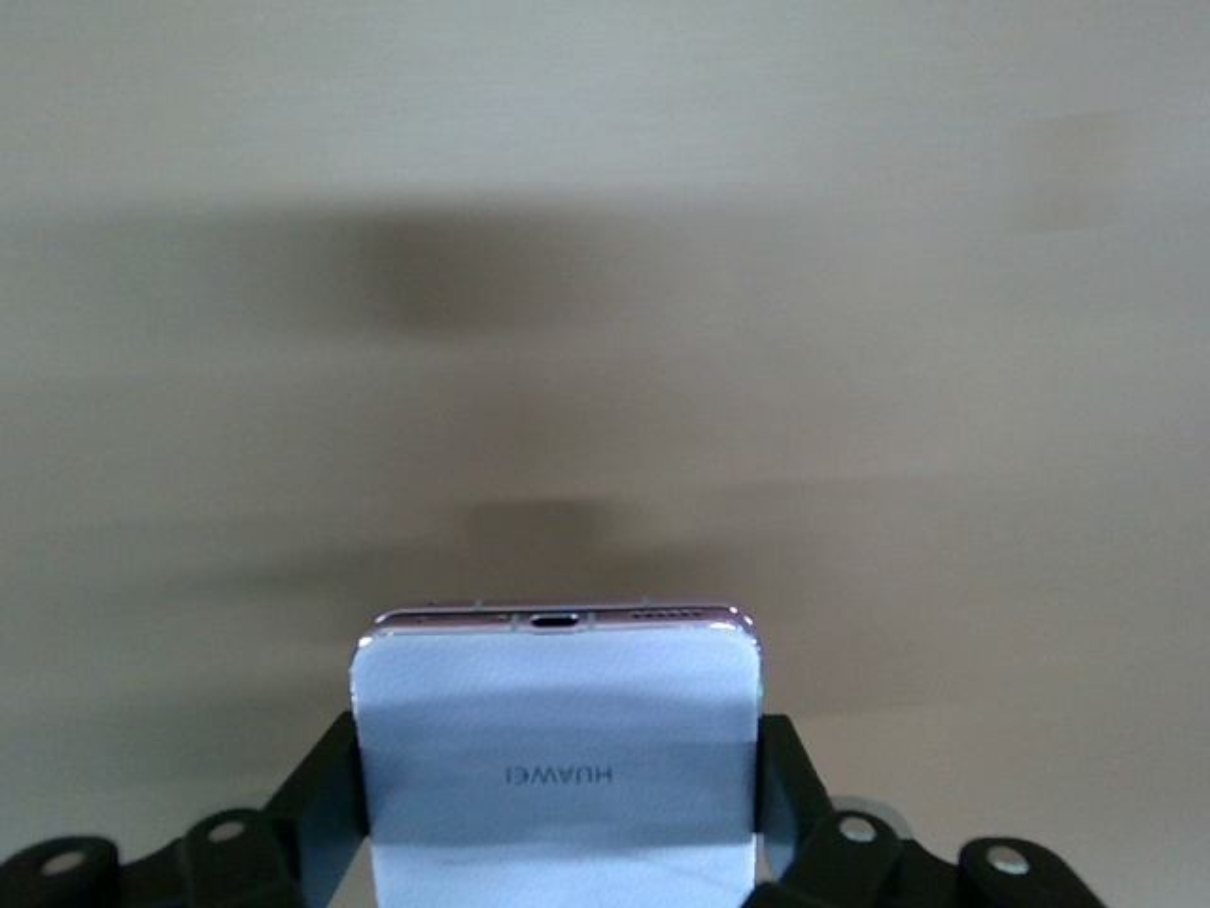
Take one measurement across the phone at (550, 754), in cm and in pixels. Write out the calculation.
Actual size: about 7.1 cm
Edge pixels: (362, 754), (755, 754)
Size in the image = 755 - 362 = 393 px
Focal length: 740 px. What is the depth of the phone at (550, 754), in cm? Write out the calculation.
Depth = focal length * actual size / size in the image = 740 * 7.1 / 393 = 13.4 cm
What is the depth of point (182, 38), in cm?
16.1
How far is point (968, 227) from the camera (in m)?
0.199
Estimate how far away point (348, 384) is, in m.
0.193
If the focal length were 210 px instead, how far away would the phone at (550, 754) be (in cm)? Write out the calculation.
Depth = focal length * actual size / size in the image = 210 * 7.1 / 393 = 3.8 cm
